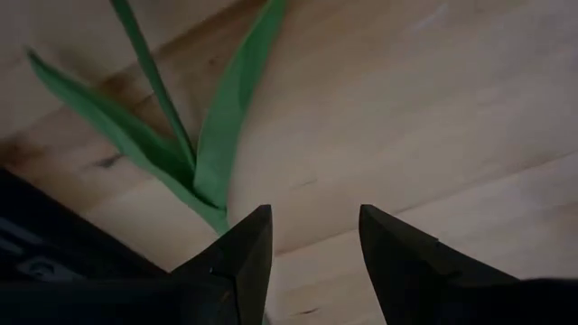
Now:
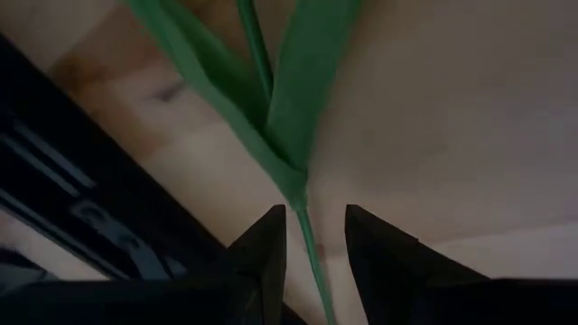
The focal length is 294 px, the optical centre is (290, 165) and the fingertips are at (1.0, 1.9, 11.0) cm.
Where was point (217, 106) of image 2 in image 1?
[153, 171]
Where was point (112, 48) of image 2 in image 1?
[56, 132]
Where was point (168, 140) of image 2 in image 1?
[108, 195]
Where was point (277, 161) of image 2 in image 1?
[205, 206]
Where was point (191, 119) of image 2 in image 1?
[129, 178]
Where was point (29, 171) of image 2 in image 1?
out of view
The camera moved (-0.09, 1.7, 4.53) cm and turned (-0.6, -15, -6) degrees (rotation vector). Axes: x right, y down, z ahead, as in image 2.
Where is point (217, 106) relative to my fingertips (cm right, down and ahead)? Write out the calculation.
Match in image 1: (153, 171)
Lens distortion: small
Without the rotation = (153, 171) rotated by (0.6, 15, 6) degrees = (238, 158)
Parallax in y = 158 − 106 = 52 px
Pixels from centre = 158 − 165 = -7 px
Depth = (focal length × move down − pixels from centre × move ahead) ÷ parallax = (294 × 1.7 − (-7) × 4.53) ÷ 52 = (499.8 − (-31.71)) ÷ 52 = 531.51 ÷ 52 = 10.2 cm
Right of the camera = (x − centre x) × depth ÷ focal length = (217 − 290) × 10.2 ÷ 294 = -2.5 cm
Down from the camera = (y − centre y) × depth ÷ focal length = (106 − 165) × 10.2 ÷ 294 = -2.0 cm
From the fingertips = (right, down, depth) − fingertips = (-2.5, -2.0, 10.2) − (1.0, 1.9, 11.0) = (-3.5, -3.9, -0.8) cm
Would closing now pinch that exact spot? no
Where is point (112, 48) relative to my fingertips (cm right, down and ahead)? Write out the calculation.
Match in image 1: (56, 132)
Lens distortion: small
Without the rotation = (56, 132) rotated by (0.6, 15, 6) degrees = (166, 117)
Parallax in y = 117 − 48 = 69 px
Pixels from centre = 117 − 165 = -48 px
Depth = (focal length × move down − pixels from centre × move ahead) ÷ parallax = (294 × 1.7 − (-48) × 4.53) ÷ 69 = (499.8 − (-217.44)) ÷ 69 = 717.24 ÷ 69 = 10.4 cm
Right of the camera = (x − centre x) × depth ÷ focal length = (112 − 290) × 10.4 ÷ 294 = -6.3 cm
Down from the camera = (y − centre y) × depth ÷ focal length = (48 − 165) × 10.4 ÷ 294 = -4.1 cm
From the fingertips = (right, down, depth) − fingertips = (-6.3, -4.1, 10.4) − (1.0, 1.9, 11.0) = (-7.3, -6.0, -0.6) cm
Would closing now pinch that exact spot? no
